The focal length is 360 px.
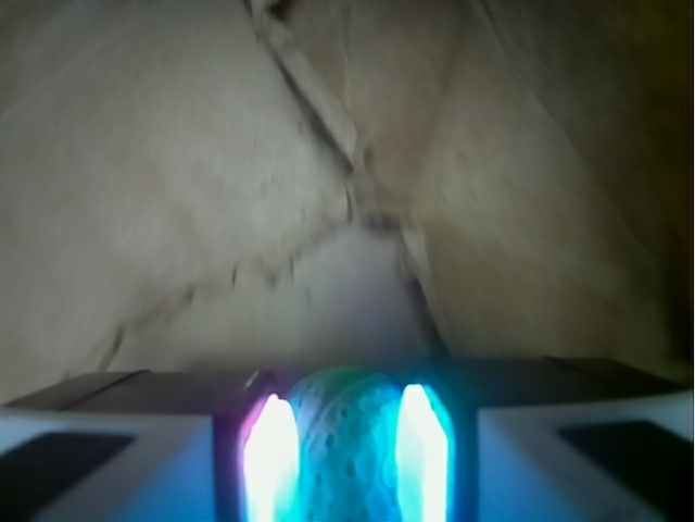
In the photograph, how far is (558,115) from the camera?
3.18 inches

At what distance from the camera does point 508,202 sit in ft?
0.267

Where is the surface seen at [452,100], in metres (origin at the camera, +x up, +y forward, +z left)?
(0.037, 0.079, -0.027)

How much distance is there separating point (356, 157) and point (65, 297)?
71mm

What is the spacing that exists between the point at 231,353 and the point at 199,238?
27 millimetres

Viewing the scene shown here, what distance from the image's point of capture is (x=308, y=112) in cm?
8.0

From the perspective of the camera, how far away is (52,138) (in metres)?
0.076

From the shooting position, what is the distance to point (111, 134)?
77mm

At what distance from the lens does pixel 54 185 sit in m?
0.077

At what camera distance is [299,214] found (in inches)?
3.18

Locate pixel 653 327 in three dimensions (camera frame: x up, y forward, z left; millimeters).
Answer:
(-15, 83, -81)

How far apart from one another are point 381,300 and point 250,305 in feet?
0.097

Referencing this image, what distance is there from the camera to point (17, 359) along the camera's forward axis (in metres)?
0.076

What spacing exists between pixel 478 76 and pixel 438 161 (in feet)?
0.073

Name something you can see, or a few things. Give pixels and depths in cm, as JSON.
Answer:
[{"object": "green ball", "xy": [345, 435], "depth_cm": 7.3}]
